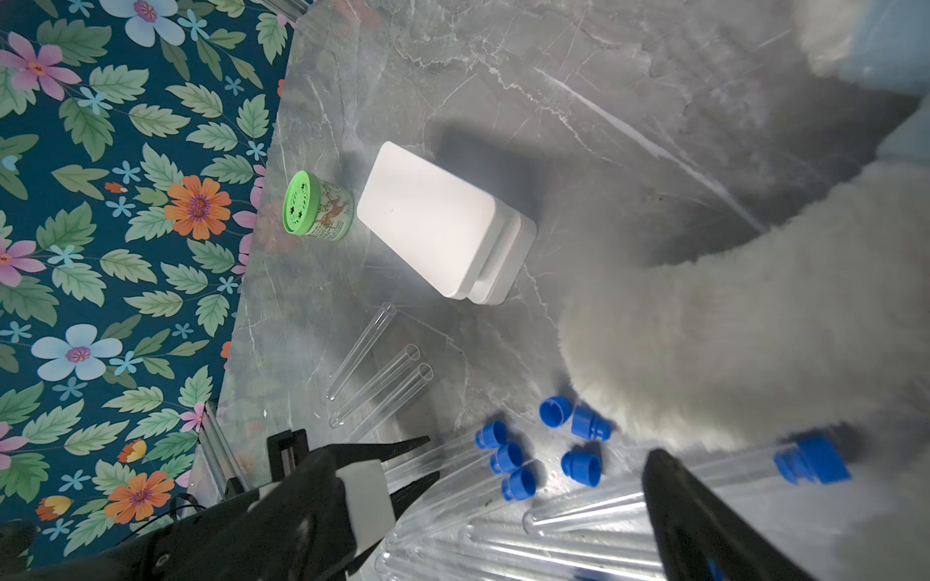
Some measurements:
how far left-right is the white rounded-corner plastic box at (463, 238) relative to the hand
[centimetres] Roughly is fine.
Left by 1 centimetre.
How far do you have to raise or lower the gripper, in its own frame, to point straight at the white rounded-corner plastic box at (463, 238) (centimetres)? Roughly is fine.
The gripper should go 2 centimetres up.
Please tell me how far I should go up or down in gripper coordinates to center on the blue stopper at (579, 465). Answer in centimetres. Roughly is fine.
The gripper should go 8 centimetres down.
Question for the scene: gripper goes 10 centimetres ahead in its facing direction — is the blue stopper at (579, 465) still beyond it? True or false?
False.
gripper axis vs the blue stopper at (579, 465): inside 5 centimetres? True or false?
False.
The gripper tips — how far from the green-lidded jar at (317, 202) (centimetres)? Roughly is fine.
34 centimetres.
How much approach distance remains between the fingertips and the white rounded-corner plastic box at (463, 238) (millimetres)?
130 millimetres.
